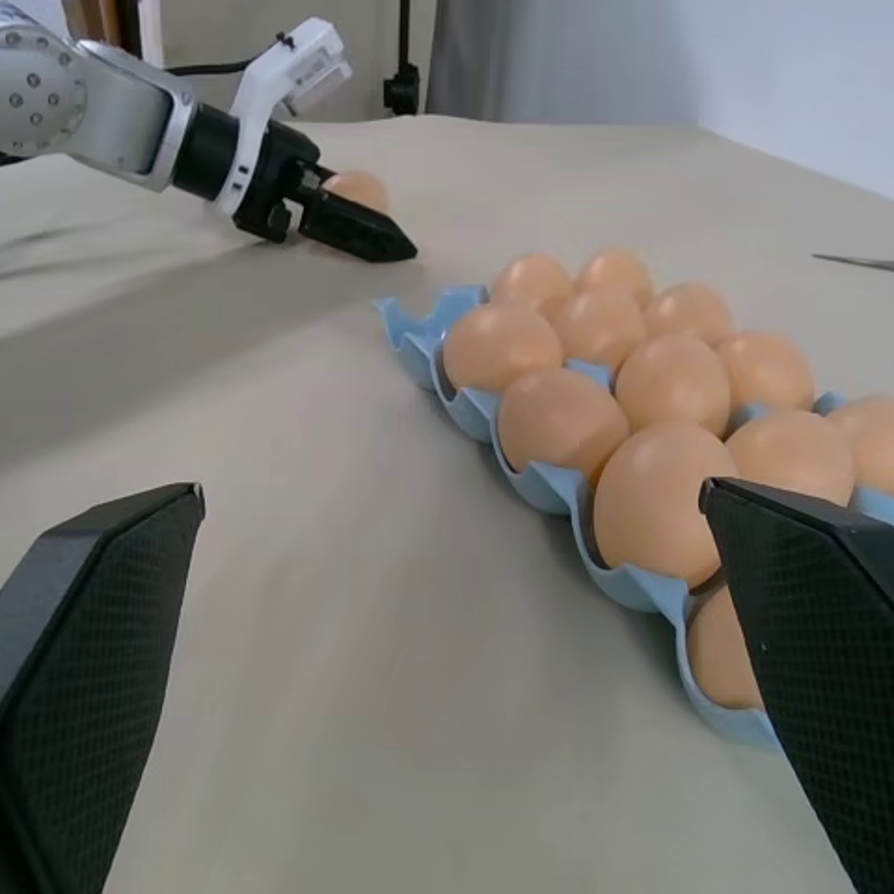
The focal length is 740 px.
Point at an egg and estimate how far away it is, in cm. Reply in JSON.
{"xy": [647, 520], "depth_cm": 21.3}
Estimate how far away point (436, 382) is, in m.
0.29
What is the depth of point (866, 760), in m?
0.07
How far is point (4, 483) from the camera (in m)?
0.26
